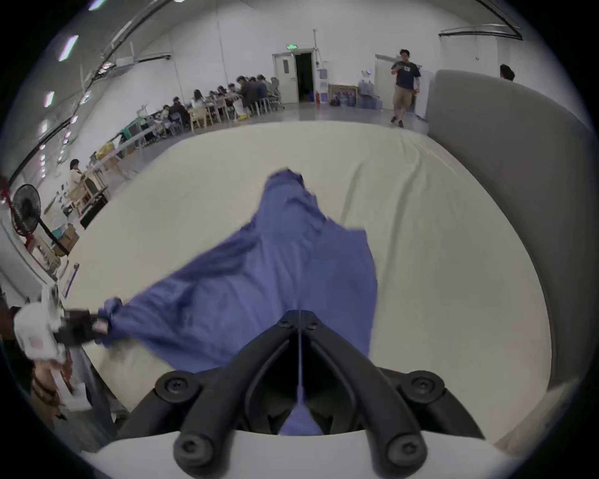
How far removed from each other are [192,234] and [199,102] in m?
5.394

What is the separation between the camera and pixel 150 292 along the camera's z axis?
248mm

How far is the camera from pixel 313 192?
43.2 cm

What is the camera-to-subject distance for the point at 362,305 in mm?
239

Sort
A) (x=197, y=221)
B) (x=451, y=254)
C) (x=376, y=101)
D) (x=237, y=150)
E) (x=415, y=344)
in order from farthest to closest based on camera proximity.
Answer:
(x=376, y=101) → (x=237, y=150) → (x=197, y=221) → (x=451, y=254) → (x=415, y=344)

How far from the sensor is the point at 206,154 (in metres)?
0.742

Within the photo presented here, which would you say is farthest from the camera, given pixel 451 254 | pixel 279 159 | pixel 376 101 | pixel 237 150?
pixel 376 101

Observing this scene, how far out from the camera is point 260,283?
27.1 centimetres

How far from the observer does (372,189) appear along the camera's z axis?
0.429 meters

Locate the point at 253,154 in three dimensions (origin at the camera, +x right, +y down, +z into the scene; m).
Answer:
(-0.182, -0.340, 0.642)

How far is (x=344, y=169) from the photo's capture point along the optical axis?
0.506 metres

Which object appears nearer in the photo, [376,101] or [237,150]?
[237,150]

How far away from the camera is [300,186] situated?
0.395 m

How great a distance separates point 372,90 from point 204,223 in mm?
6775

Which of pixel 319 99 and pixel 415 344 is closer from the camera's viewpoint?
pixel 415 344

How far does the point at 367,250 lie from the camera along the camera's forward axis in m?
0.298

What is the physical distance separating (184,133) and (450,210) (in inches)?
259.64

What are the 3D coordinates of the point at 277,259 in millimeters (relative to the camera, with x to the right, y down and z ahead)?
(-37, 34, 295)

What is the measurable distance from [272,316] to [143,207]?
651mm

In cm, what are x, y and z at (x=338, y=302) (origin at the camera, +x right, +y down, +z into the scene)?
(5.6, 9.1, 24.3)

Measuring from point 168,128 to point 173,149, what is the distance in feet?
18.245

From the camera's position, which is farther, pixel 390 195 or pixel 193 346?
pixel 390 195

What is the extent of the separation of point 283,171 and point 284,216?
13.5 centimetres
